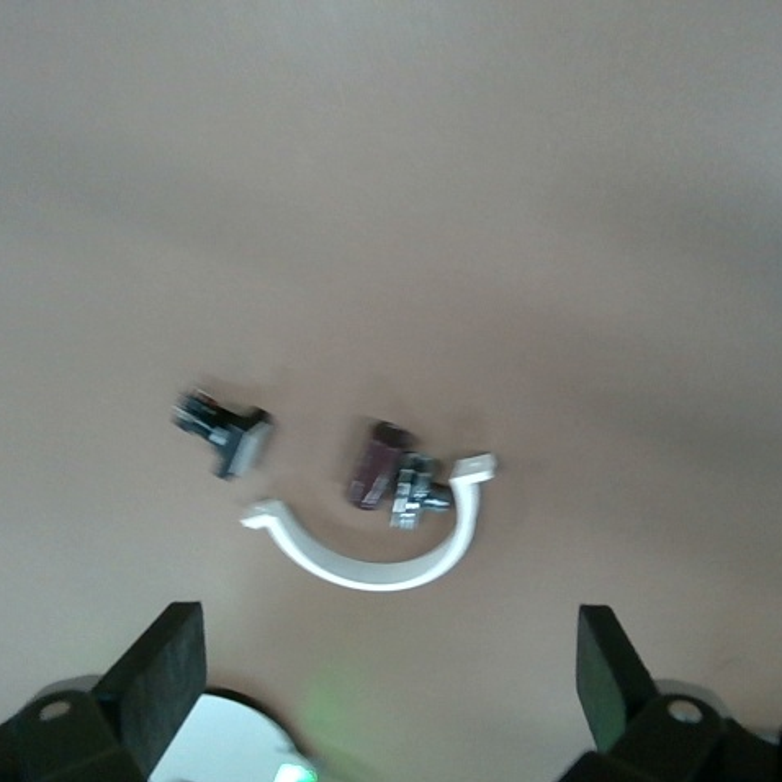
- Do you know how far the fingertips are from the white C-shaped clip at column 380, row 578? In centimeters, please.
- 35.0cm.
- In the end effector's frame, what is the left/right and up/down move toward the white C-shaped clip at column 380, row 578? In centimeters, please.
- Left: 3.0cm / down: 10.9cm.
